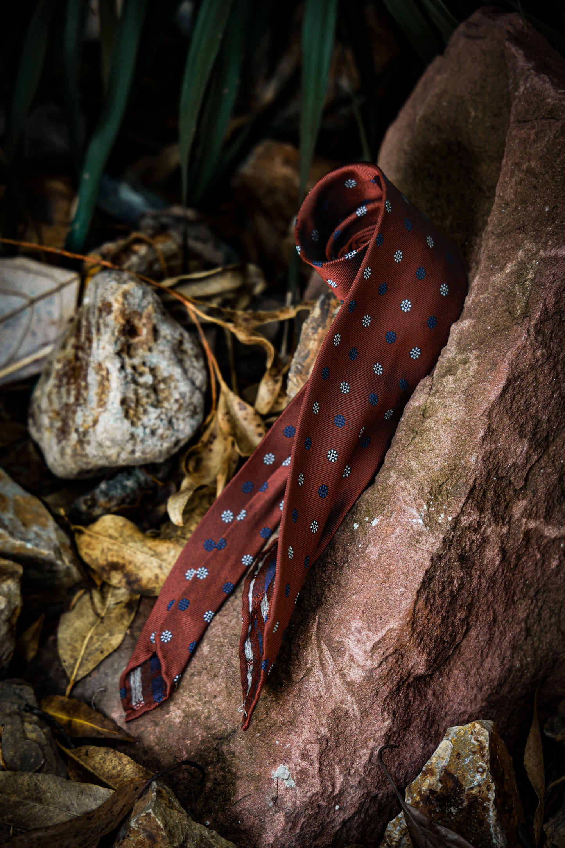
how wide would u say the red silk tie at 311,432 is
I need it in cm.
7.6cm

Which is further into the scene, the red silk tie at 311,432 or the rock at 118,383?
The rock

Roughly how long would you say the dried leaf at 94,629 is? I need it in cm.
9.1cm

Quick check: width of the dried leaf at 94,629? I need it in cm.
4.6cm

